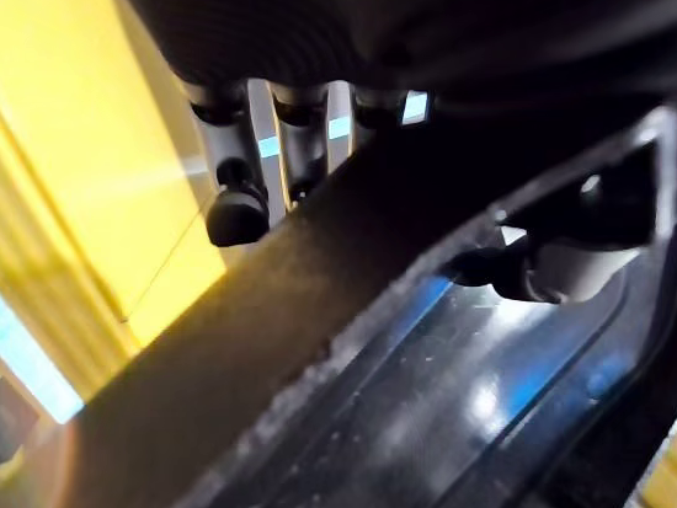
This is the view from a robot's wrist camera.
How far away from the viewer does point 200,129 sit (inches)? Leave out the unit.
5.2
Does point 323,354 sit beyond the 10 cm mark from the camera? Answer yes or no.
no
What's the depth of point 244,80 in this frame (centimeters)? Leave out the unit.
10.5
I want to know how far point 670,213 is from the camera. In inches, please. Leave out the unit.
3.7
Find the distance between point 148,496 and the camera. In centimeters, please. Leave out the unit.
6.5
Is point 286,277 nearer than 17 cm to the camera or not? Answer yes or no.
yes
